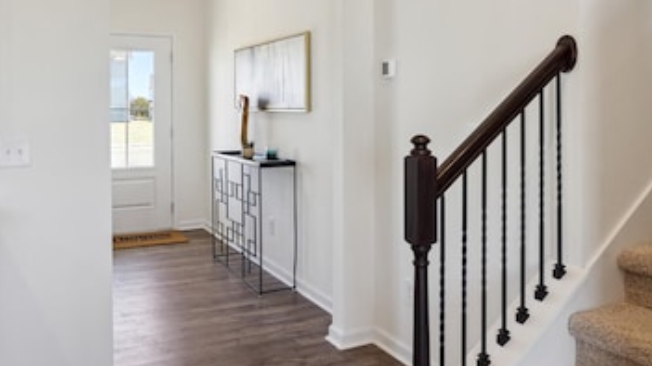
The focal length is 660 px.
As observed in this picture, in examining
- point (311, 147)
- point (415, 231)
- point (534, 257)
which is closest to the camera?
point (415, 231)

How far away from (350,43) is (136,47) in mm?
3962

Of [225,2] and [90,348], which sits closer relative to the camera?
[90,348]

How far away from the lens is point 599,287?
2.29m

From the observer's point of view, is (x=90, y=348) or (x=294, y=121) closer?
(x=90, y=348)

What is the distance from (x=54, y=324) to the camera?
2.94 m

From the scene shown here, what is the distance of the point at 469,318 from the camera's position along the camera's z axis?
119 inches

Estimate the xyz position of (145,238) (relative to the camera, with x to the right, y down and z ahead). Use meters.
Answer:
(-1.82, 0.56, 6.72)

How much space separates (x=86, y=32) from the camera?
2.93m

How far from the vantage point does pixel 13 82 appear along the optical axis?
9.23 feet

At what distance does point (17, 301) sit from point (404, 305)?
1863mm

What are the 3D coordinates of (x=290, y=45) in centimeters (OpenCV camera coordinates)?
(-25, -99, 478)

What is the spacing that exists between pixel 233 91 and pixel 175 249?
1.57 meters

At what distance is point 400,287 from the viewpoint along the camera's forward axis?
3.57 m

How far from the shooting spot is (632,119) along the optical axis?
2361 millimetres

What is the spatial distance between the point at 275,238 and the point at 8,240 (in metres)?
2.65

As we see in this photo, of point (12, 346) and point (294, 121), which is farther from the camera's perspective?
point (294, 121)

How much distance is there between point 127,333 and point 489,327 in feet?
7.12

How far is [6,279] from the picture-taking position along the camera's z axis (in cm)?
284

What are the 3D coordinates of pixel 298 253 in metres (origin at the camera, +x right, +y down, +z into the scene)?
(-0.21, 0.52, 4.91)

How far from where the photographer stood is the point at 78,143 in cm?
295

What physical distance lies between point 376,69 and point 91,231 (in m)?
1.65

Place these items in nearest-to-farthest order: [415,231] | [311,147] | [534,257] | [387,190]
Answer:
[415,231], [534,257], [387,190], [311,147]
